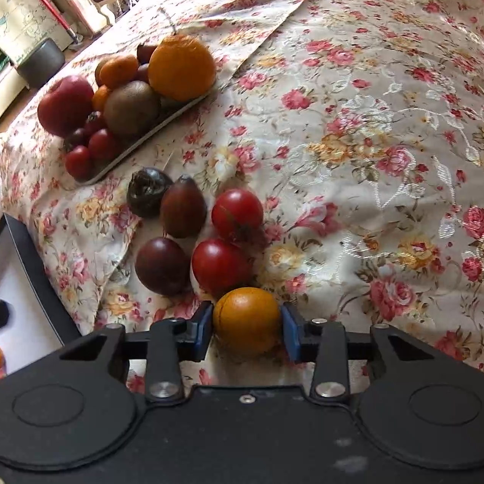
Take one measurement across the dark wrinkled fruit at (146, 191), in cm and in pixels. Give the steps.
Physical size ≈ 3.9 cm
Endpoints: (136, 214), (157, 168)
Apparent size = sqrt((157 - 136)^2 + (214 - 168)^2) = 51 px
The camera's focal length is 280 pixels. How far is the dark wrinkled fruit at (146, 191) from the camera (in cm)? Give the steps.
Distance = focal length * physical size / apparent size = 280 * 3.9 / 51 = 21.4 cm
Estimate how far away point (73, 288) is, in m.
0.219
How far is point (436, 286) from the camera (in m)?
0.142
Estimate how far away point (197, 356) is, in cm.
9.2
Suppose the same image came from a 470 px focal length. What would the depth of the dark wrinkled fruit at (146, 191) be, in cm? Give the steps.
Distance = focal length * physical size / apparent size = 470 * 3.9 / 51 = 35.9 cm
